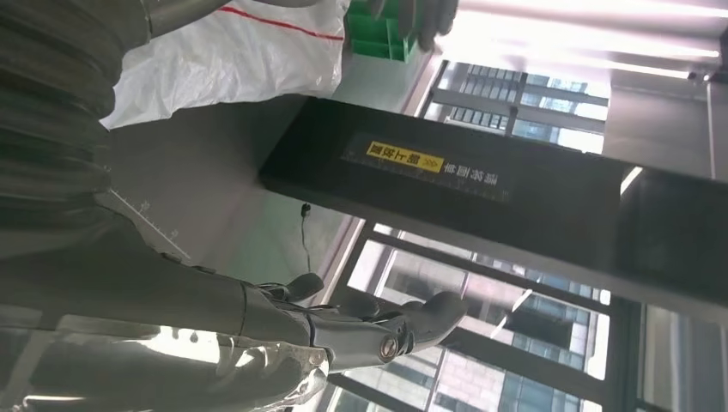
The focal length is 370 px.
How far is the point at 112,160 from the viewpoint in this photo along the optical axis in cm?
25.1
